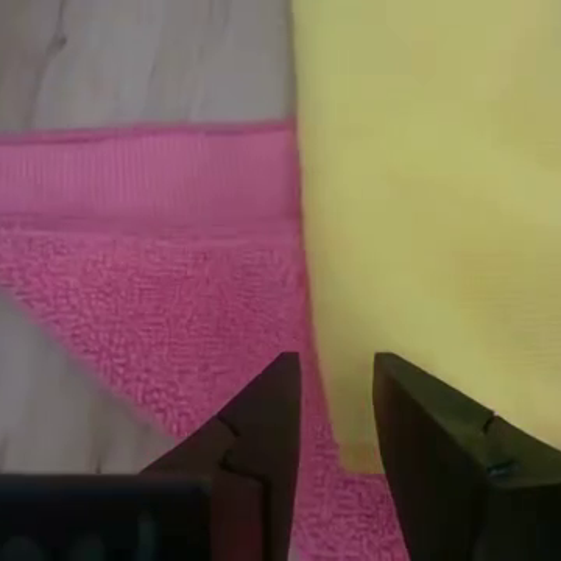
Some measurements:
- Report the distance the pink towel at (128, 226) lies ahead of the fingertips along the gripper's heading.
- 0.049m.
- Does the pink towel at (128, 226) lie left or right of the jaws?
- Left.
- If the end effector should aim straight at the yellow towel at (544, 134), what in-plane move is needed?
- 0.067m to the right; 0.044m up.
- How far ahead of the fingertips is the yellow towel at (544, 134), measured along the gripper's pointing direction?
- 0.062m.
